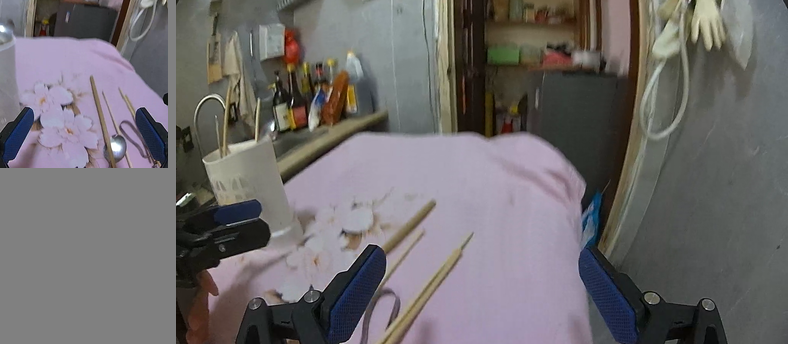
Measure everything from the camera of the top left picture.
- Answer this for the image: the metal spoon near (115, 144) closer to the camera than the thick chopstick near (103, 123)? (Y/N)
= Y
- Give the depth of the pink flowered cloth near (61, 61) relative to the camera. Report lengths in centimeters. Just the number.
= 33.1
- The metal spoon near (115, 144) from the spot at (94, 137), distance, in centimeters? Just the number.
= 3.4
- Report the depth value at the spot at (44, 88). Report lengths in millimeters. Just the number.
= 240
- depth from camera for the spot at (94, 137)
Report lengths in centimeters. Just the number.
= 18.3
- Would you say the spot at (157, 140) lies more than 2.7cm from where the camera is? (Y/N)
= Y
